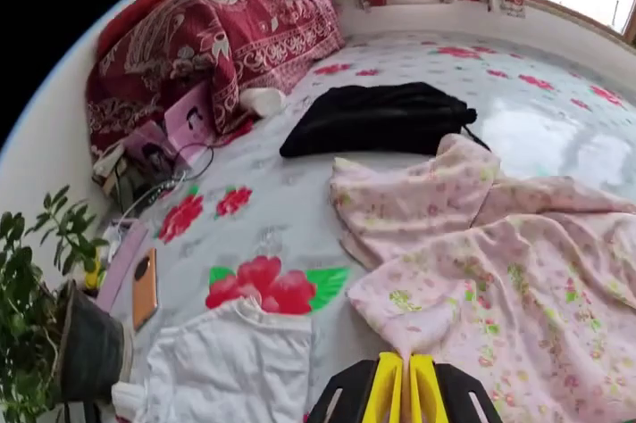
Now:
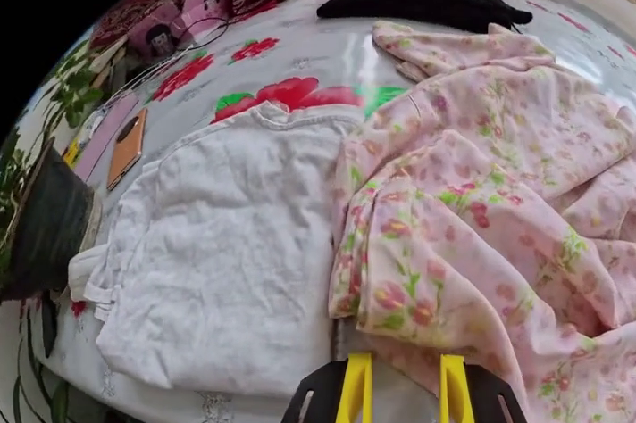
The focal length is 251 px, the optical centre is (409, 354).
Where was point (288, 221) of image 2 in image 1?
[266, 416]
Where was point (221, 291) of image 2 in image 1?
out of view
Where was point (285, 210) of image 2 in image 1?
[264, 406]
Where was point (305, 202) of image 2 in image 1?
[275, 406]
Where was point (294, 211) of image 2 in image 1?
[269, 410]
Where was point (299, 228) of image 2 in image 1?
out of view
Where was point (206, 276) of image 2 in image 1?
out of view
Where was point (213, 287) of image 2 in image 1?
out of view
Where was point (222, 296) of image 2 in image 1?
out of view
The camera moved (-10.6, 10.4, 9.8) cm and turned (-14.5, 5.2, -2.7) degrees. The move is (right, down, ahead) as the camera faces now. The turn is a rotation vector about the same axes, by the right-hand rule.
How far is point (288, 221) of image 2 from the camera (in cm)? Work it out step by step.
In image 1: (266, 416)
Lens distortion: too large to triangulate
Estimated depth ≈ 16.8 cm
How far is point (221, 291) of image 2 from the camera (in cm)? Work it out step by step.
In image 1: out of view, so can't triangulate
Estimated depth ≈ 16.4 cm
